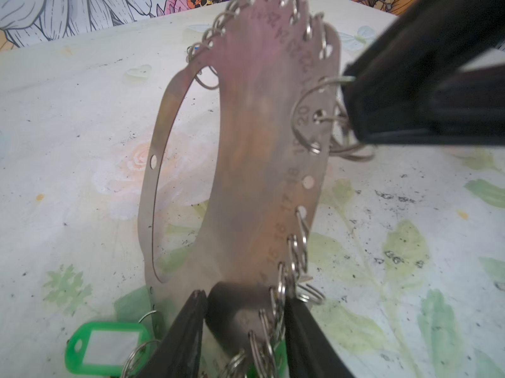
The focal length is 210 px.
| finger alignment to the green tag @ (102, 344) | Left 80 millimetres, down 44 millimetres |
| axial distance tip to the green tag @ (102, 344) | 9 millimetres |
